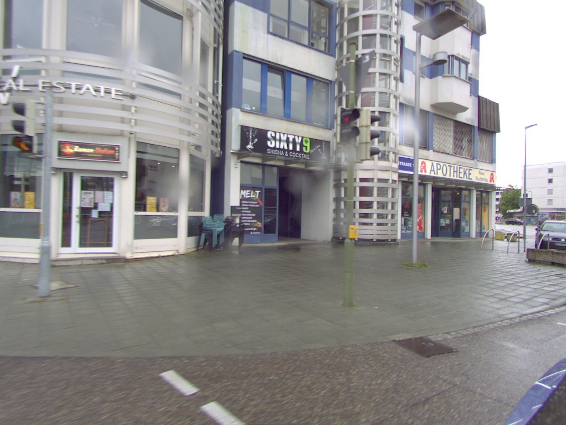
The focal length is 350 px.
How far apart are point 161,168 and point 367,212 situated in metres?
9.33

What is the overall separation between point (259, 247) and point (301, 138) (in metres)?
4.84

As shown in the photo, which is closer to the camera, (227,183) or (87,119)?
(87,119)

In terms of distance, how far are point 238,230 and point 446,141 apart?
604 inches

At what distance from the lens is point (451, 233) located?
2295cm

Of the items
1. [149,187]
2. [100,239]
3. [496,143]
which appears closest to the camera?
[100,239]

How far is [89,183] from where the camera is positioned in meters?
13.0

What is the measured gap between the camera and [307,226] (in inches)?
669

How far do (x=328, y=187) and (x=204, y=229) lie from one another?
655 cm

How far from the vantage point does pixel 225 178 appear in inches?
517

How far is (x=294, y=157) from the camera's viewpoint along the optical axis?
47.3 feet

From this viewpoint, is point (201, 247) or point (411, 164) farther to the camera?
point (411, 164)

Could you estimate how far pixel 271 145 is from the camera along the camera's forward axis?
1367 cm

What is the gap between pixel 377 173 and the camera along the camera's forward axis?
48.0 ft

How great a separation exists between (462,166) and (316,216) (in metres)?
11.0

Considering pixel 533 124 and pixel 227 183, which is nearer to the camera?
pixel 227 183

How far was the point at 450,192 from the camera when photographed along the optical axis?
27.0 meters

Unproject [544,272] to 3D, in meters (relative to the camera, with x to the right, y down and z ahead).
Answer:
(6.53, 1.44, 9.19)

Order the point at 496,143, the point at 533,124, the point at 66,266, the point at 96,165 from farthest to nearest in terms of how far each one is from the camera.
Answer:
the point at 533,124, the point at 496,143, the point at 96,165, the point at 66,266

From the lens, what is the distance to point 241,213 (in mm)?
13324

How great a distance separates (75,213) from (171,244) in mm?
3317

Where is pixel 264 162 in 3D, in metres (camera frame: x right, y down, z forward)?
(-0.75, -1.91, 13.85)

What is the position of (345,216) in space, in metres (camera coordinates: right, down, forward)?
(3.22, 0.18, 18.60)
